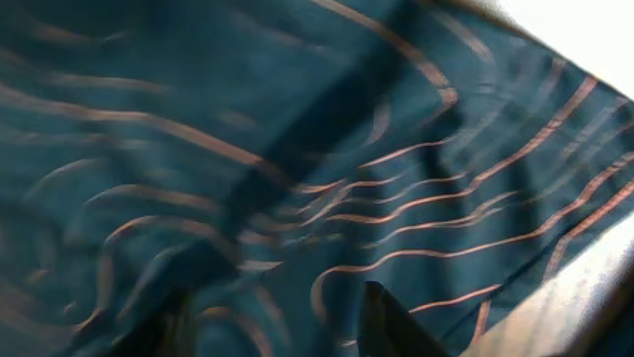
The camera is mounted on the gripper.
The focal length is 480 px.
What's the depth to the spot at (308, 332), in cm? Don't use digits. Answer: twenty-one centimetres
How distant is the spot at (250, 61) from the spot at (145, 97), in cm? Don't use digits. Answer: four centimetres
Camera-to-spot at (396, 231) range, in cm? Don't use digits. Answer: eighteen centimetres
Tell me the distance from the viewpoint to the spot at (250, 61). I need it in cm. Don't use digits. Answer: fifteen centimetres
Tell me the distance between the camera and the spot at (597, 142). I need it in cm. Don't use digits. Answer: sixteen centimetres
